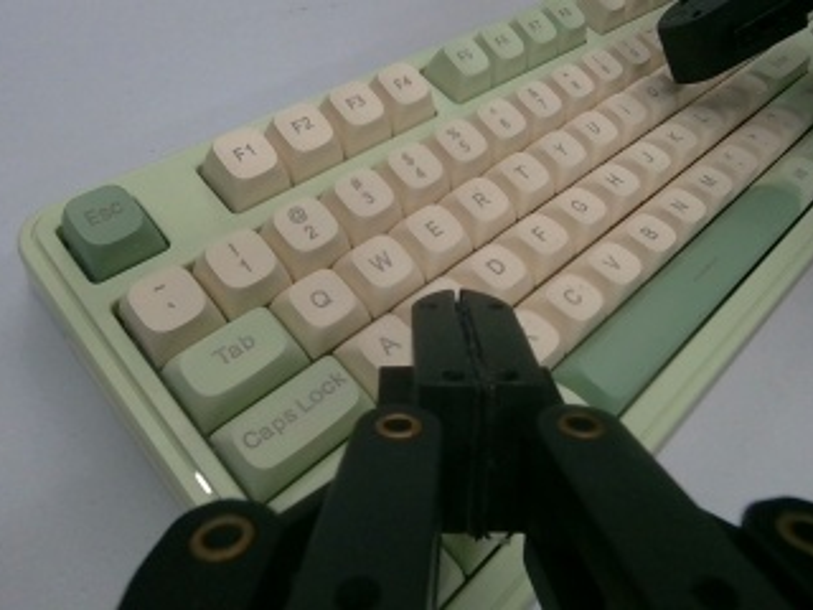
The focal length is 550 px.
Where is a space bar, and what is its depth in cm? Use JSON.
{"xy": [611, 369], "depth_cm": 13.4}
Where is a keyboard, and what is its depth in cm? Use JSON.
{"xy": [511, 169], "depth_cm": 16.5}
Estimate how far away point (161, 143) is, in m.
0.197
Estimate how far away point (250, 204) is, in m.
0.147
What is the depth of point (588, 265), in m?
0.151
